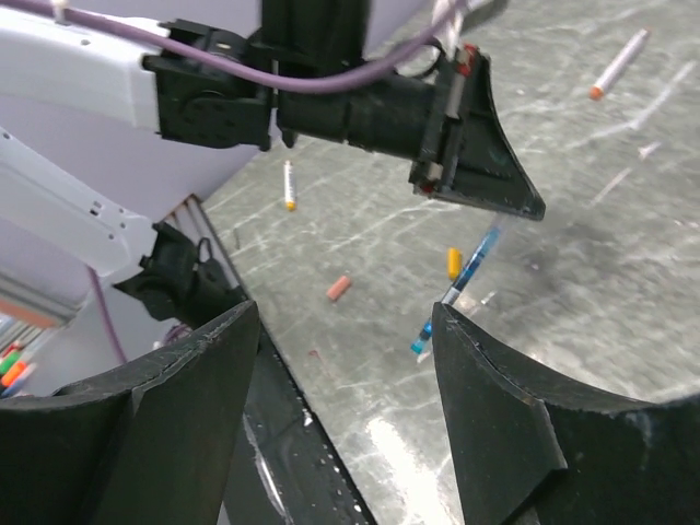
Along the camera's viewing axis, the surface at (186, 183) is 76.1 centimetres out.
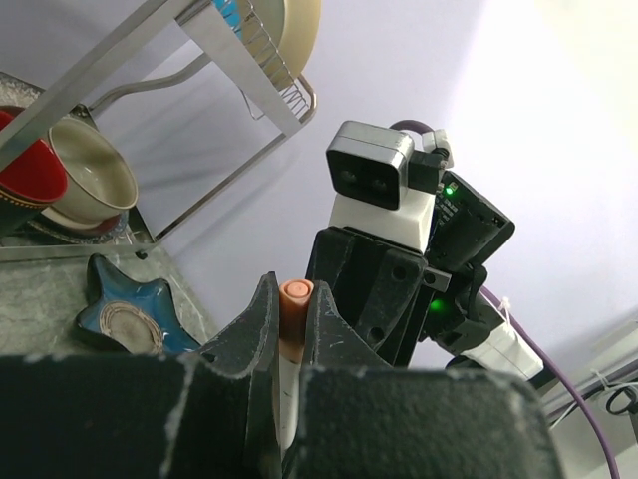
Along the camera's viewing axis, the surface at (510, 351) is 41.8 centimetres out.
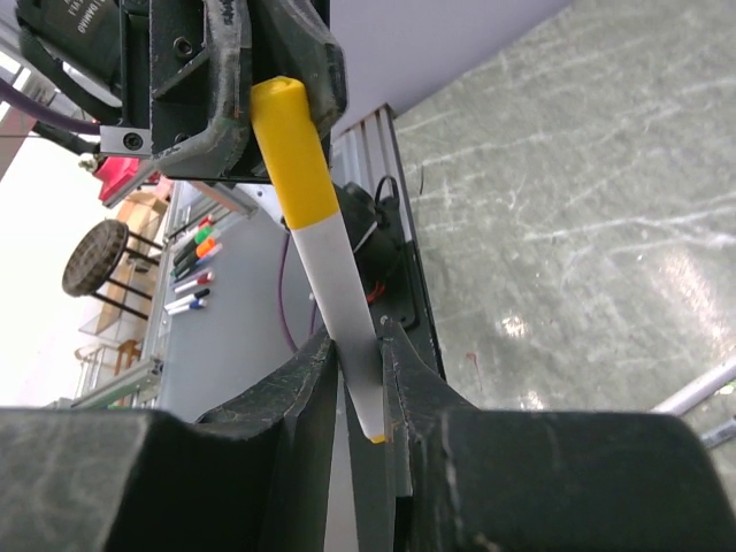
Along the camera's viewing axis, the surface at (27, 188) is 210.5 centimetres out.
